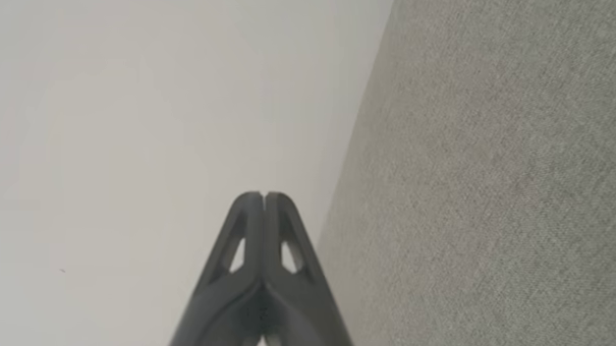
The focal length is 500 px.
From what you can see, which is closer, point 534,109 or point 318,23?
point 534,109

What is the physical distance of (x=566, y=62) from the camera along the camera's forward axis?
0.614 ft

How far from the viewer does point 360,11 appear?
1.816ft

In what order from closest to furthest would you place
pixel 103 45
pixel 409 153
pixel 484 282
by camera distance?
pixel 484 282
pixel 409 153
pixel 103 45

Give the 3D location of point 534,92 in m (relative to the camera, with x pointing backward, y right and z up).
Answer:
(-0.203, 0.088, 0.032)

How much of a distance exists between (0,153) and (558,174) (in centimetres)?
56.5

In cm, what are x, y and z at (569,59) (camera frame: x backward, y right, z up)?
(-18.5, 9.3, 4.1)

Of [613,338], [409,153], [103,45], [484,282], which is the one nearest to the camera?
[613,338]

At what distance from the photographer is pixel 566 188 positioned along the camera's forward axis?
0.185 m

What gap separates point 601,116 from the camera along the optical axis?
0.171 meters

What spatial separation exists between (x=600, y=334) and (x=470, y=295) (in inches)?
2.64

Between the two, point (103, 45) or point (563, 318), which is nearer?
point (563, 318)

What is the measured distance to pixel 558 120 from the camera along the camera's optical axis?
190 millimetres

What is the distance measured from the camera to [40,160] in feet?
1.827

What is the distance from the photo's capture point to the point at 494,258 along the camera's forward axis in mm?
220

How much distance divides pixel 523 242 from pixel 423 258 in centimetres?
8.2

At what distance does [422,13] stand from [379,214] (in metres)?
0.135

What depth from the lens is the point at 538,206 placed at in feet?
0.651

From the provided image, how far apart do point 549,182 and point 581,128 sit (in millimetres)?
24

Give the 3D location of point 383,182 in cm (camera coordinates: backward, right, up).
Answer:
(-35.1, 5.1, -0.6)

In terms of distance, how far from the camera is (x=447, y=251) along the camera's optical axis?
0.844 feet

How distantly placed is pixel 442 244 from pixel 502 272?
4.8 centimetres

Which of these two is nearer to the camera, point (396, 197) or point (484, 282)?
point (484, 282)
